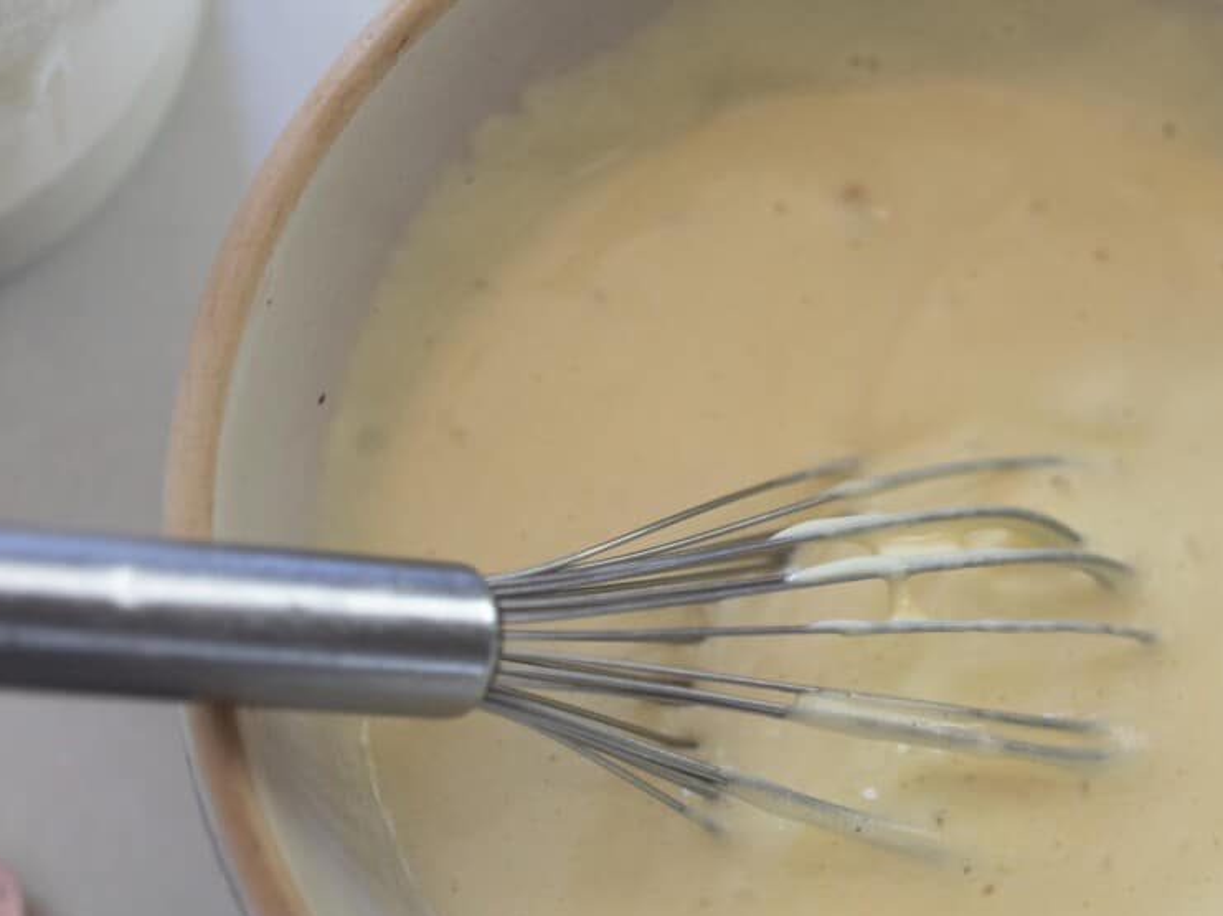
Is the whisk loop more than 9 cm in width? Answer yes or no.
no
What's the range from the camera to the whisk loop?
38.0 cm.
